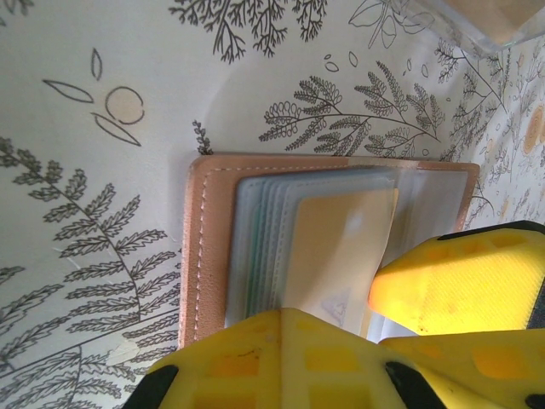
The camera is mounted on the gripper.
In this image, the depth of the point at (83, 239) is roughly 6.7 cm.
Between the point at (203, 214) and the point at (43, 267), the distance is 3.4 cm.
The point at (476, 72) sits 16.7 cm from the camera.
